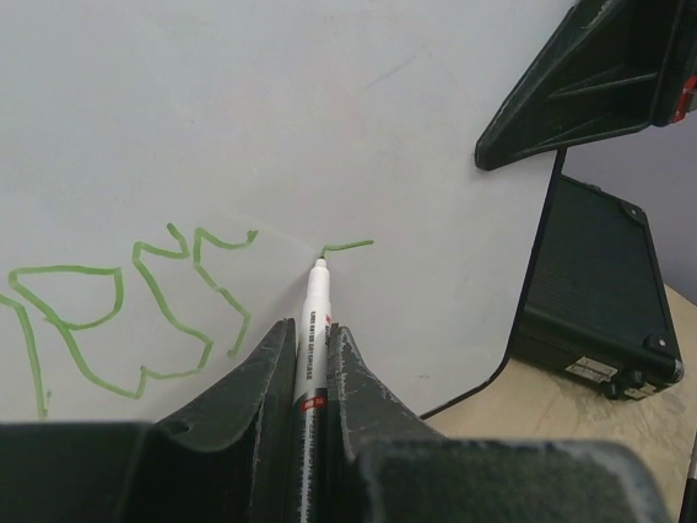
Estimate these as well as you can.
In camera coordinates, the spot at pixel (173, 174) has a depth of 14.4cm.
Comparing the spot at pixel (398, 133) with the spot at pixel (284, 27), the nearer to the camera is the spot at pixel (284, 27).
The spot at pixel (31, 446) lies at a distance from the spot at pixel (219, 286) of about 14.2cm.
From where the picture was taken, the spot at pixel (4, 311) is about 13.7cm away.
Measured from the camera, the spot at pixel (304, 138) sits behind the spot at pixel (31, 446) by 12.7cm.
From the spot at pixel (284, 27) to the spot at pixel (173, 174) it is 5.4cm.
